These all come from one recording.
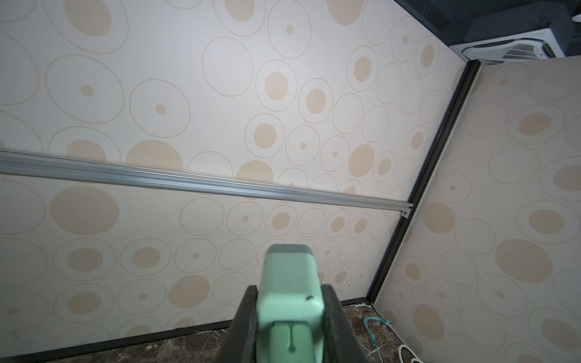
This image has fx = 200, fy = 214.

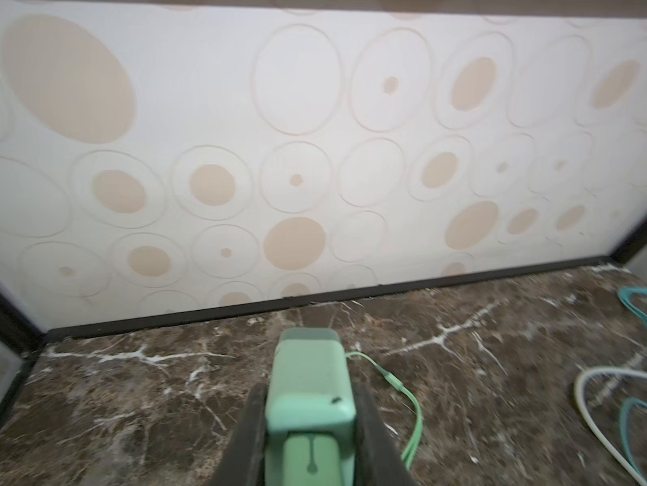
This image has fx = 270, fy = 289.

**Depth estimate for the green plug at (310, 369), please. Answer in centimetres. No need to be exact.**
8 cm

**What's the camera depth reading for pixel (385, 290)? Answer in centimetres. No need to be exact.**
53 cm

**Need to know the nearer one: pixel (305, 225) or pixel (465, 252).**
pixel (305, 225)

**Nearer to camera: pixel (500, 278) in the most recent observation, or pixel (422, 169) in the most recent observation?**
pixel (422, 169) in the most recent observation

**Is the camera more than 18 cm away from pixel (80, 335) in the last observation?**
yes

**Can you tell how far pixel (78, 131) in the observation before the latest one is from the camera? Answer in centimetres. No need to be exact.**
37 cm

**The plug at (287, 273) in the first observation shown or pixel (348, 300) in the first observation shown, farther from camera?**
pixel (348, 300) in the first observation shown

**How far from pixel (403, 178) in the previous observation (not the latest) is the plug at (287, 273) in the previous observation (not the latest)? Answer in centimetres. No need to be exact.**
81 cm

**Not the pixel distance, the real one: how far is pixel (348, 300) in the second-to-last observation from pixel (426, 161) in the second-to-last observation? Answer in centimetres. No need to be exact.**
62 cm

